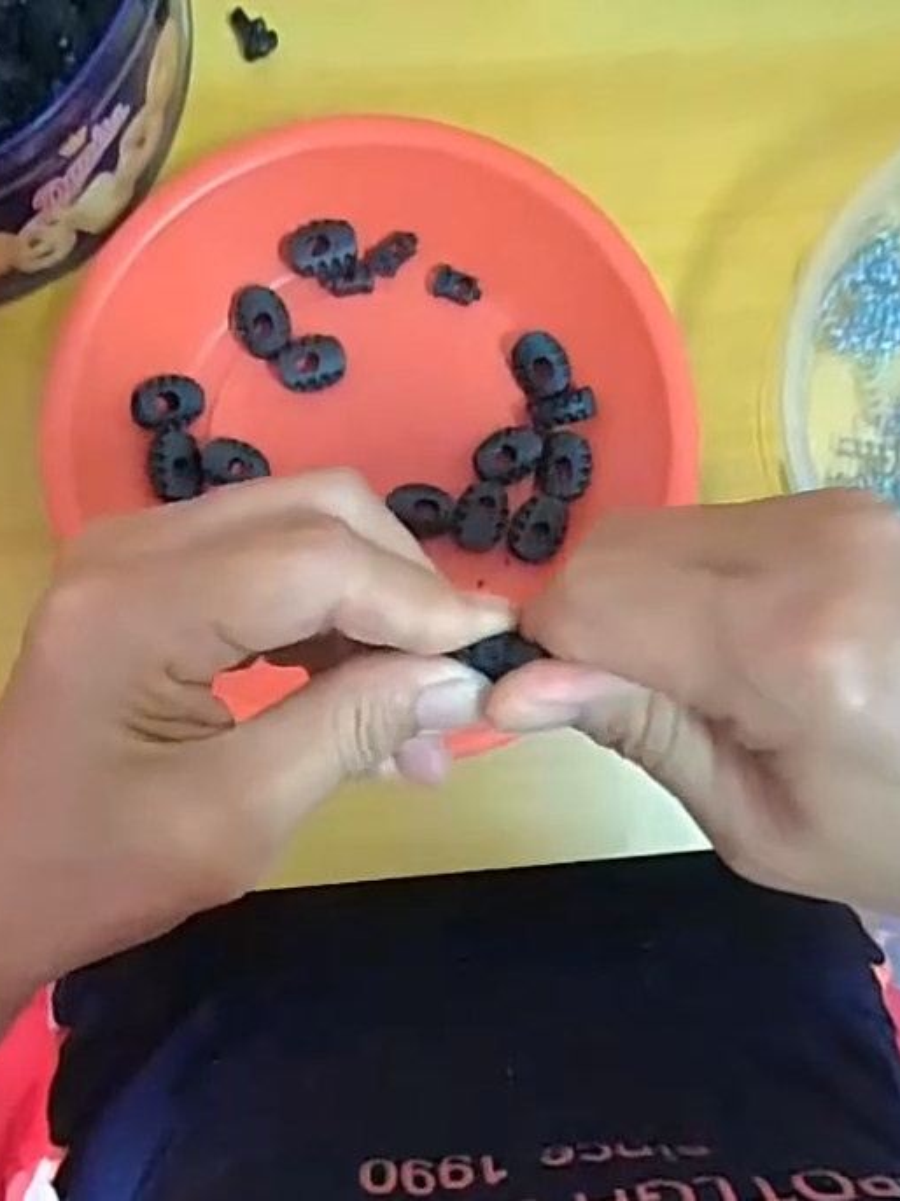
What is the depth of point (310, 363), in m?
0.32
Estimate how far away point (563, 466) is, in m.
0.32
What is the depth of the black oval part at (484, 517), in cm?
31.9
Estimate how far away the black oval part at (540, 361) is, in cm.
32.2
